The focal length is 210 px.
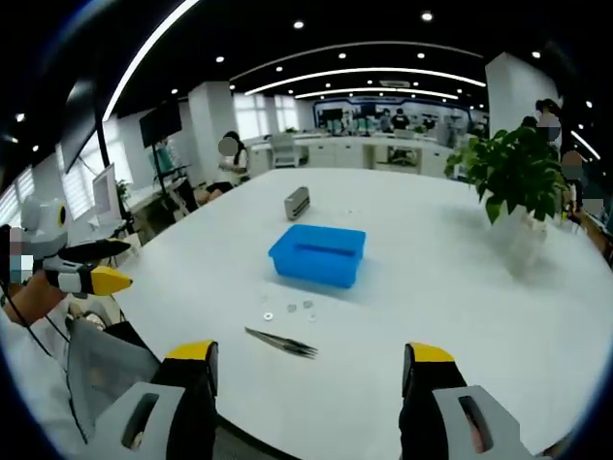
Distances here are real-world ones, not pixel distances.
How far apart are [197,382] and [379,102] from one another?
248.20 inches

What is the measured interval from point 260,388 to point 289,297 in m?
0.17

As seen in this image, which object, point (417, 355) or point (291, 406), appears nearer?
point (417, 355)

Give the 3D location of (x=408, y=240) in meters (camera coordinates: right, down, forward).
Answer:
(0.247, 0.021, 0.452)

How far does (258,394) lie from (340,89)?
656.8 centimetres

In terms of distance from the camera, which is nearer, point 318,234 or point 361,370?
point 361,370

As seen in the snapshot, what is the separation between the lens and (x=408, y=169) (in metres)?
4.03

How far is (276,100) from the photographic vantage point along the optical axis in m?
5.52

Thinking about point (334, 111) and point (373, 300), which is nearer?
point (373, 300)

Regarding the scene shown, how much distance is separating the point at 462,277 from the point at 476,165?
13.01 inches

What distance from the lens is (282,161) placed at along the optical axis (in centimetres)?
310.9

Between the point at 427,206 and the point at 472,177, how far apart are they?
0.666ft

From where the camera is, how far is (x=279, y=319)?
0.30 meters

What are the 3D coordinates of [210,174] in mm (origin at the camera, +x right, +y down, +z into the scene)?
(-2107, -1268, 4091)

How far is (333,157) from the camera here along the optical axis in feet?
8.99

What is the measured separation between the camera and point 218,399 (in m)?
0.18

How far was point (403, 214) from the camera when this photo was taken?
1.863 ft

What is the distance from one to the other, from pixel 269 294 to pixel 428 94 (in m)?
6.21

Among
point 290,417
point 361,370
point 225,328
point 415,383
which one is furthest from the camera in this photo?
point 225,328

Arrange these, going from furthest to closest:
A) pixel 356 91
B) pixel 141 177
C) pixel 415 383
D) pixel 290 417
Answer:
pixel 356 91, pixel 141 177, pixel 290 417, pixel 415 383

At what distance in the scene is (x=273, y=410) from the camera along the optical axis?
0.17 meters

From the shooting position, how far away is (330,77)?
452.0 cm

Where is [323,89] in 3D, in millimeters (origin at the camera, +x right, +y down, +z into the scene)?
(496, -4301, 5188)
